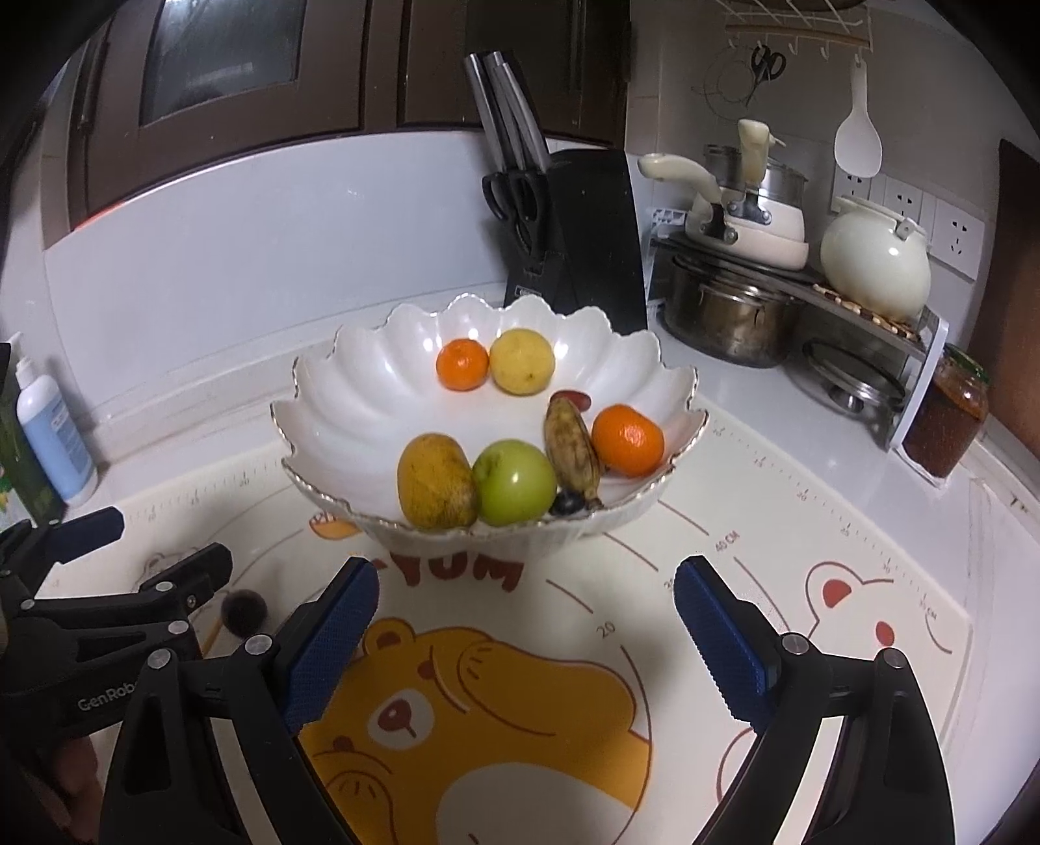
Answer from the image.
* **larger camera distance the orange or the yellow fruit:** the yellow fruit
* **closer: the spotted banana or the knife block:** the spotted banana
* **the yellow fruit breadth:** 54 mm
* **which nearer the mango vs the white scalloped bowl:** the mango
